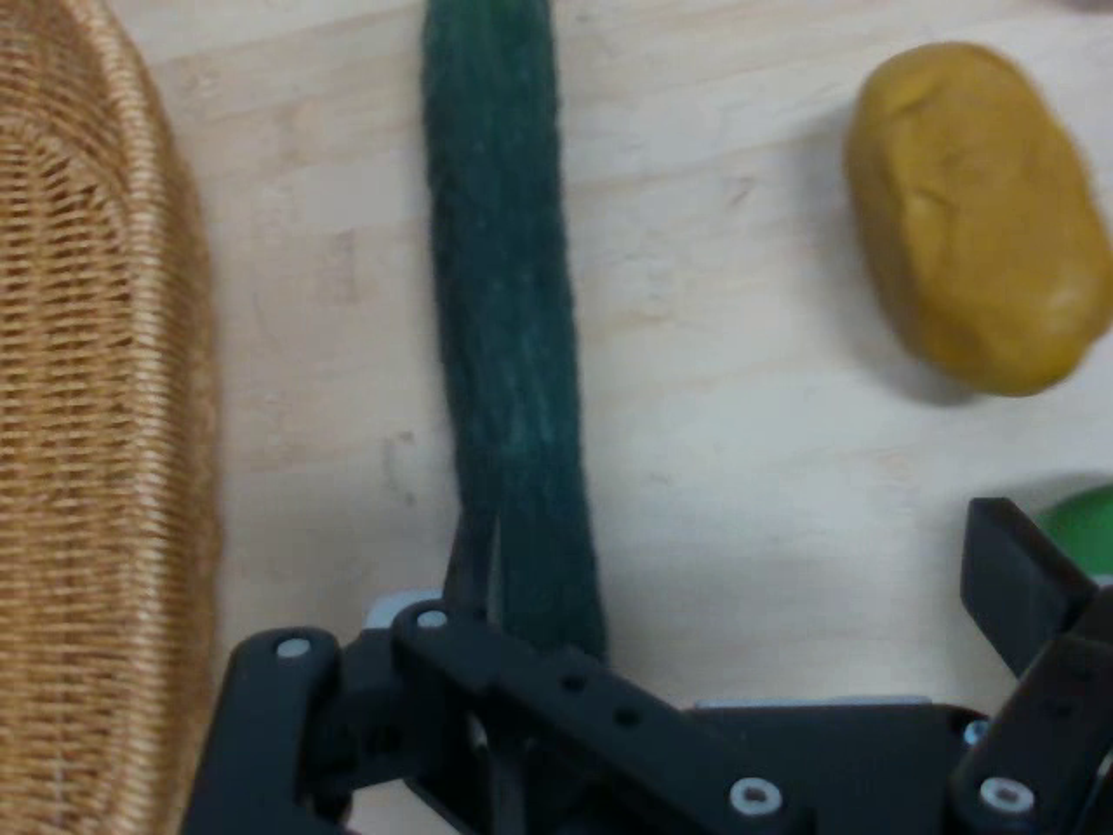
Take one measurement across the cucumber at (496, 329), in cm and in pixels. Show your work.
True span ≈ 3.7 cm
Edge pixels: (438, 335), (572, 323)
Span in the image = √((572 − 438)² + (335 − 323)²) = 135 px
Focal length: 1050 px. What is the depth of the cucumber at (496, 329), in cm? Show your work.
Depth = focal length × true span ÷ span in the image = 1050 × 3.7 ÷ 135 = 28.8 cm
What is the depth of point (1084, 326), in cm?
24.6
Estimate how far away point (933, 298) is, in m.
0.253
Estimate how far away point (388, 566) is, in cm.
30.9
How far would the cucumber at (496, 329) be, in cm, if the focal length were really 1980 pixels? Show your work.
Depth = focal length × true span ÷ span in the image = 1980 × 3.7 ÷ 135 = 54.3 cm
